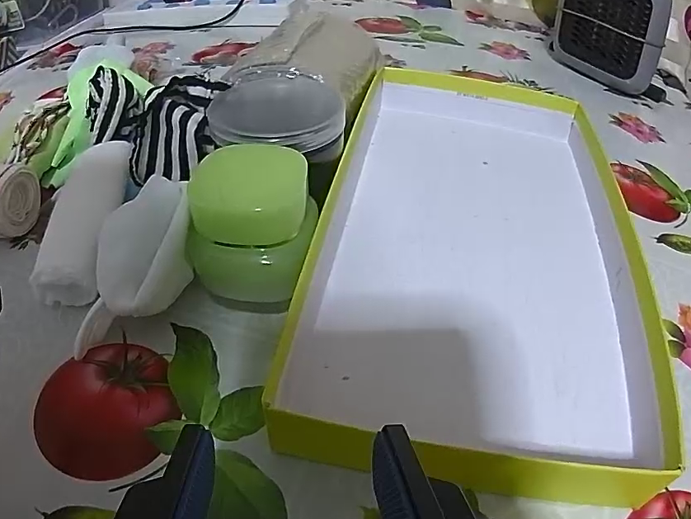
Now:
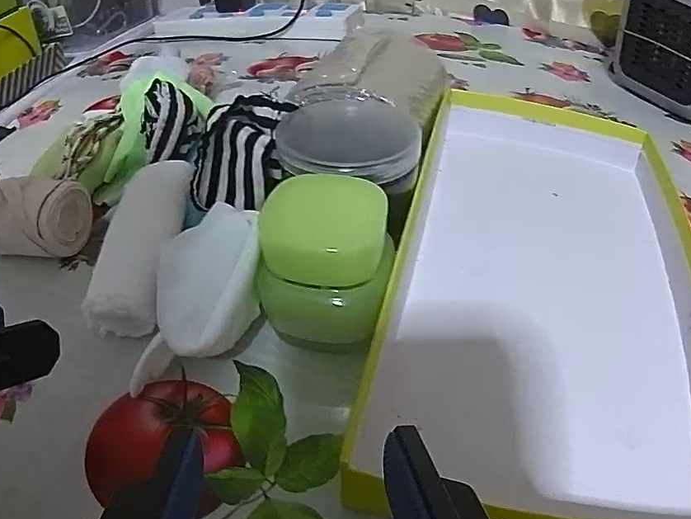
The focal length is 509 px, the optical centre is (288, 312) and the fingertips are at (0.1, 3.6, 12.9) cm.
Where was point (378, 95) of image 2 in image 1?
[308, 72]
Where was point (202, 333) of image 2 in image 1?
[137, 293]
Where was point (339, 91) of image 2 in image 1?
[271, 70]
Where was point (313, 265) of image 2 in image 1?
[239, 226]
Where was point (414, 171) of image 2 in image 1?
[339, 140]
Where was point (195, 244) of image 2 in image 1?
[131, 214]
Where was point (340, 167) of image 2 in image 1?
[269, 137]
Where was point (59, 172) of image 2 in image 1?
[9, 158]
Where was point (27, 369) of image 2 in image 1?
out of view
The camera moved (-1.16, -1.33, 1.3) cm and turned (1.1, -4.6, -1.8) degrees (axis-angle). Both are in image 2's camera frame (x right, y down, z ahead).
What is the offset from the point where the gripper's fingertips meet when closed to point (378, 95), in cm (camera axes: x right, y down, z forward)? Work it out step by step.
Match in image 1: (308, 72)
Lens distortion: too large to triangulate
Estimated depth ≈ 25.6 cm
Right of the camera ≈ 4.9 cm
Down from the camera ≈ -11.8 cm
Offset = (right, down, depth) − fingertips = (4.9, -11.8, 25.6) − (0.1, 3.6, 12.9) = (4.8, -15.4, 12.7) cm
Would closing now pinch that exact spot? no
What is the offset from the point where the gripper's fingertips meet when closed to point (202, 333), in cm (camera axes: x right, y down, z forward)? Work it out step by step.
Match in image 1: (137, 293)
Lens distortion: small
With the camera's turn undone = (137, 293) rotated by (-1.1, 4.6, 1.8) degrees = (181, 299)
Parallax in y = 299 − 333 = -34 px
Pixels from centre = 299 − 312 = -13 px
Depth = (focal length × move down − pixels from centre × move ahead) / parallax = (509 × (-1.33) − (-13) × 1.3) / (-34) = (-676.97 − (-16.9)) / (-34) = -660.07 / (-34) = 19.4 cm
Right of the camera = (x − centre x) × depth / focal length = (202 − 288) × 19.4 / 509 = -3.3 cm
Down from the camera = (y − centre y) × depth / focal length = (333 − 312) × 19.4 / 509 = 0.8 cm
Offset = (right, down, depth) − fingertips = (-3.3, 0.8, 19.4) − (0.1, 3.6, 12.9) = (-3.4, -2.8, 6.5) cm
Would closing now pinch that exact spot? no
